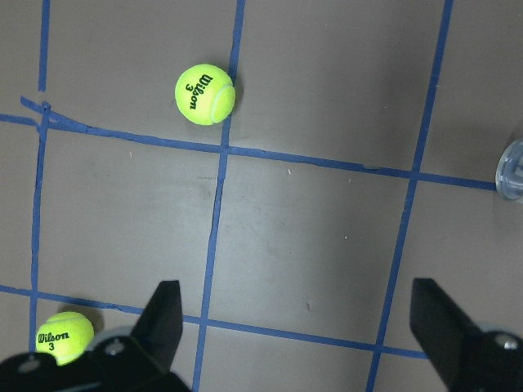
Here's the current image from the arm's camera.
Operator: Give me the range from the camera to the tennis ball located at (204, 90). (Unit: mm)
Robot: approx. 405 millimetres
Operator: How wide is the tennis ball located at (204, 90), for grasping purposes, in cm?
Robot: approx. 6.5 centimetres
